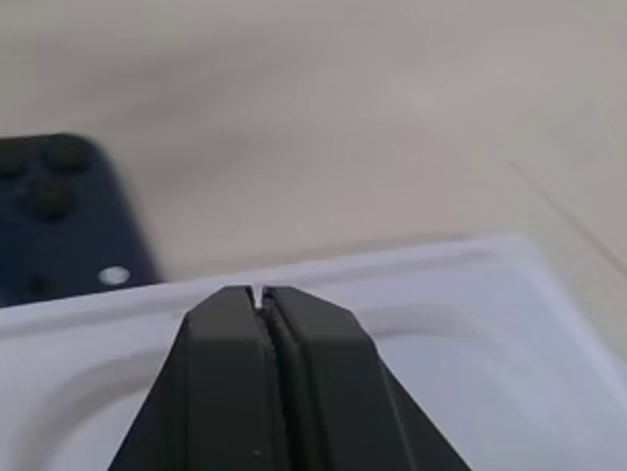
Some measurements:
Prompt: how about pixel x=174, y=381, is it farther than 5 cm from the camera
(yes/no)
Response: yes

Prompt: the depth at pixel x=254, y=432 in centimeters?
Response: 6.6

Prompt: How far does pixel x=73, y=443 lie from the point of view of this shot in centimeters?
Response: 12.1

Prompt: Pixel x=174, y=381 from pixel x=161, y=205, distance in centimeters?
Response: 16.7

